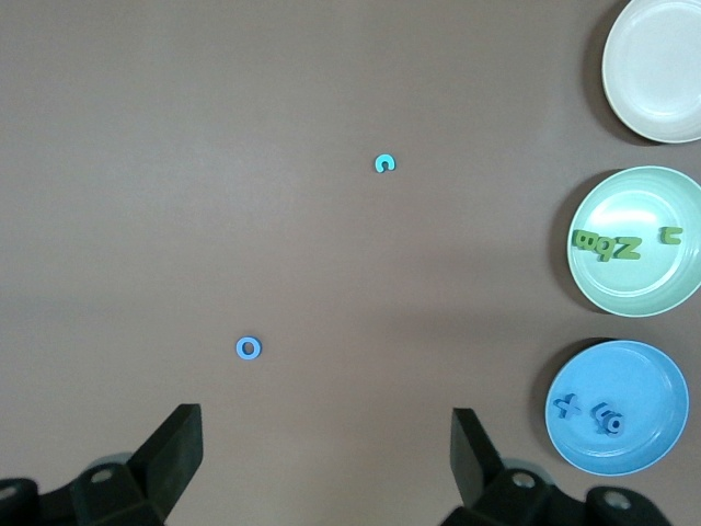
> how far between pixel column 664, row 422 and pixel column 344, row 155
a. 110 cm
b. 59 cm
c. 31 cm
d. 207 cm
b. 59 cm
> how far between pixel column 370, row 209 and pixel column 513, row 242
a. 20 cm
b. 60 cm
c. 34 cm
a. 20 cm
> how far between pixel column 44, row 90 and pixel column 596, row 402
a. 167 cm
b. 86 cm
b. 86 cm
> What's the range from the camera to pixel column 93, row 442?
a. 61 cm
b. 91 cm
a. 61 cm
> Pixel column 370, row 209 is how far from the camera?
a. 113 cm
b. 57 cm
b. 57 cm
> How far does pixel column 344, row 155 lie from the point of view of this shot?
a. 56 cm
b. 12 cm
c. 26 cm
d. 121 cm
a. 56 cm
